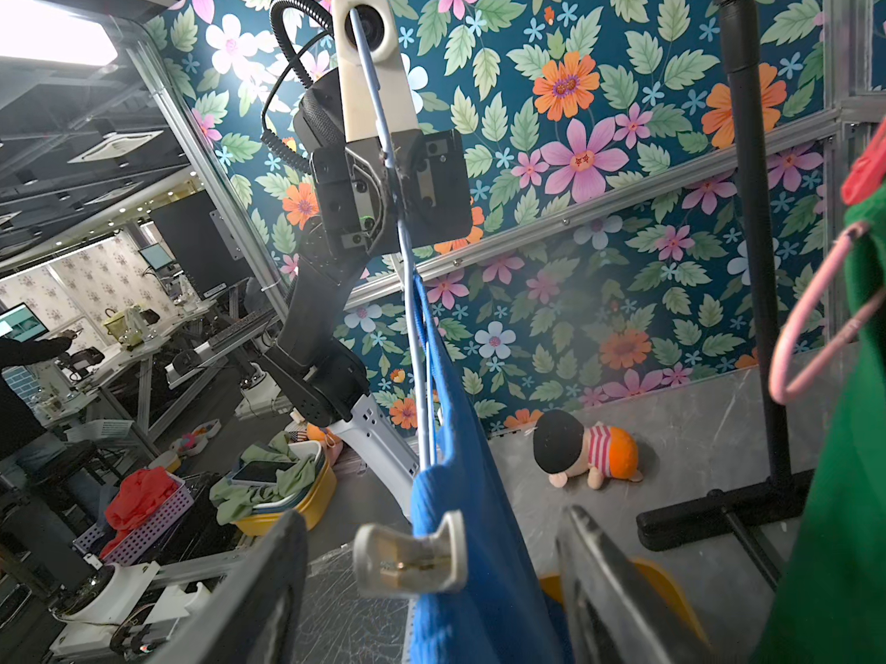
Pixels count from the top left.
distance left right from fingers to the pale grey plastic clothespin seen at [429, 555]?
0.1 centimeters right

Estimate the distance between the camera and the pale grey plastic clothespin seen at [429, 555].
8.2 centimeters

